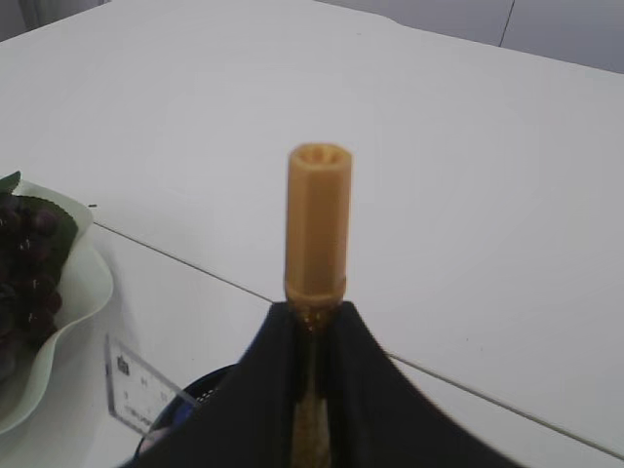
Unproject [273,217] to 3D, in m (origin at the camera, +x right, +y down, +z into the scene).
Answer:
(-0.035, 0.002, 0.406)

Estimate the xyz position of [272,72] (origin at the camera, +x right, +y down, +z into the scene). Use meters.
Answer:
(-0.054, -0.186, 0.624)

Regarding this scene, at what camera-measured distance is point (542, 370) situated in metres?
0.301

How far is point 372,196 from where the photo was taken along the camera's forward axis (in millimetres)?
434

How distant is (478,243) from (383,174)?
116 millimetres

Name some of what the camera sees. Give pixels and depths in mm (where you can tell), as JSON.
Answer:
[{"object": "gold colored glue pen", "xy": [317, 224], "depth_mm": 96}, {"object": "clear ruler", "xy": [141, 391]}]

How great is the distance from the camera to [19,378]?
0.260 metres

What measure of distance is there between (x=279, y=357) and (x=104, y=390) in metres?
0.237

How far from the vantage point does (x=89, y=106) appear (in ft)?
1.765

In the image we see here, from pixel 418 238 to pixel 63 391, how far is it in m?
0.270

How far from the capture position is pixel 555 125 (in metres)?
0.545

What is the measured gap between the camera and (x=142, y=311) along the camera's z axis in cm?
32.6

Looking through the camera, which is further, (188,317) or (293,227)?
(188,317)

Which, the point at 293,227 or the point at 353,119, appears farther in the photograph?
the point at 353,119

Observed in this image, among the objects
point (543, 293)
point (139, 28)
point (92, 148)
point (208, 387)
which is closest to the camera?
point (208, 387)

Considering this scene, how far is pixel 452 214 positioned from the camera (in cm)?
41.8

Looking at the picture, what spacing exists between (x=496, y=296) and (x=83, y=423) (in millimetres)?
277

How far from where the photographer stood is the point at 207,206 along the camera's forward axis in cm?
41.4
